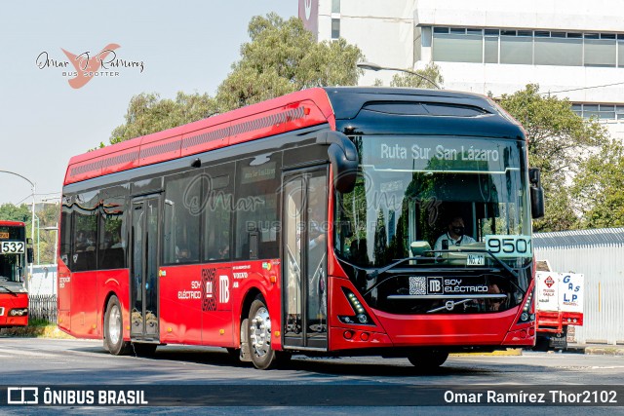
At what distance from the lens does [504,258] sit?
49.7 ft

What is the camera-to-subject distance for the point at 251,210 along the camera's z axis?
1698 centimetres

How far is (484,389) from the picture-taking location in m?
13.0

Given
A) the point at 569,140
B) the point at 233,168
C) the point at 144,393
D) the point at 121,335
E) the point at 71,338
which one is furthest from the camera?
the point at 569,140

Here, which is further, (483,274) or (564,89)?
(564,89)

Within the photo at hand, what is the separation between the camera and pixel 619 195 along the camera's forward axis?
159 ft

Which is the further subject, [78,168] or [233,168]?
[78,168]

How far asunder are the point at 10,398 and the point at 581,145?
48923mm

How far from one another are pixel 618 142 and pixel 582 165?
301 cm

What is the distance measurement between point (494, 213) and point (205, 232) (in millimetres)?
5029

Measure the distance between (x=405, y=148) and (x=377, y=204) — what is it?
787mm

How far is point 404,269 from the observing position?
14.7 m

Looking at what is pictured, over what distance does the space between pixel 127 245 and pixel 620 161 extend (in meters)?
32.1

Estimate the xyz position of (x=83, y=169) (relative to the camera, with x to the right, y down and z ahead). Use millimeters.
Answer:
(-4466, -762, 24312)

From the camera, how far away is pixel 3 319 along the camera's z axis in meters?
33.9

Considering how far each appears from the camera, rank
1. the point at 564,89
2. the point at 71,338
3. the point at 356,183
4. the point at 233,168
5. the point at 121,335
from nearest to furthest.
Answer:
1. the point at 356,183
2. the point at 233,168
3. the point at 121,335
4. the point at 71,338
5. the point at 564,89

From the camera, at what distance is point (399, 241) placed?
48.4ft

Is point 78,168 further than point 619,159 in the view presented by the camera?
No

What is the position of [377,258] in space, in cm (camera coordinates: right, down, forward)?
(78, 60, 1470)

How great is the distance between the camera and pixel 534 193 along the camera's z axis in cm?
1555

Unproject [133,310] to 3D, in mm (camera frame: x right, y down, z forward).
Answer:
(-3061, 1752, 21297)

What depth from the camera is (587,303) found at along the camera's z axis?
32.4m

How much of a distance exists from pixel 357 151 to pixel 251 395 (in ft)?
12.1
